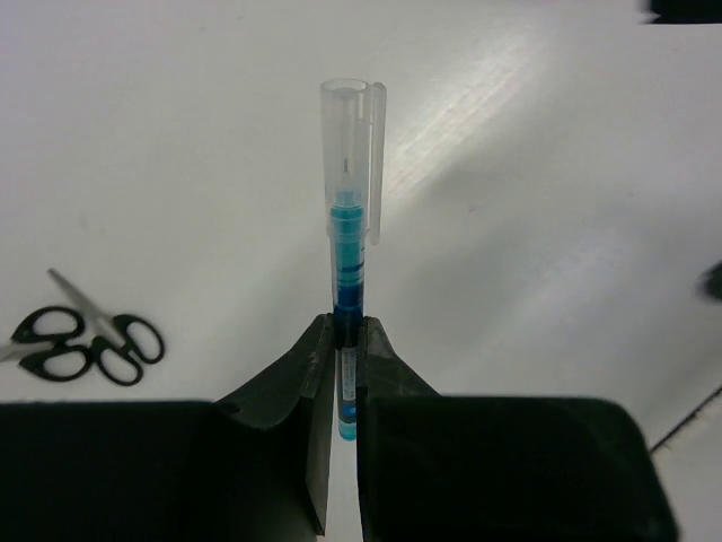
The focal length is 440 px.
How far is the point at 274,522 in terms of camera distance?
2.59 inches

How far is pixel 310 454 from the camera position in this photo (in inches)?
3.29

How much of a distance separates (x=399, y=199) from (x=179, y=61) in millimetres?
203

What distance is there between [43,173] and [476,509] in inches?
16.80

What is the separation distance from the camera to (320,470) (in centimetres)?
10.0

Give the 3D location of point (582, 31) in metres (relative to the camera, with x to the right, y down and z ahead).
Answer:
(0.171, -0.192, 0.340)

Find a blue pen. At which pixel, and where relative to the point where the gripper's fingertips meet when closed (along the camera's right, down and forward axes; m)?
(351,226), offset (0.002, -0.030, -0.031)

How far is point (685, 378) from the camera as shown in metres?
0.373

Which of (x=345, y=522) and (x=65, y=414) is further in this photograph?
(x=345, y=522)

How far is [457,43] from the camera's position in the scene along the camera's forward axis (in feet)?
1.118

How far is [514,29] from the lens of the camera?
340mm

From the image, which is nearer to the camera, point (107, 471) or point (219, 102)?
point (107, 471)

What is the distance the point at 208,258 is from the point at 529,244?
0.263 metres

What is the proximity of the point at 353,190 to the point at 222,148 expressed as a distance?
270mm

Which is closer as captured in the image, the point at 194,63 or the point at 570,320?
the point at 194,63

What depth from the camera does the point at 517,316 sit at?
36.6cm

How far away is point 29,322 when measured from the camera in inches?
14.16

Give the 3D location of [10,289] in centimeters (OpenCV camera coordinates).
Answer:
(-29.2, 1.1, 36.0)
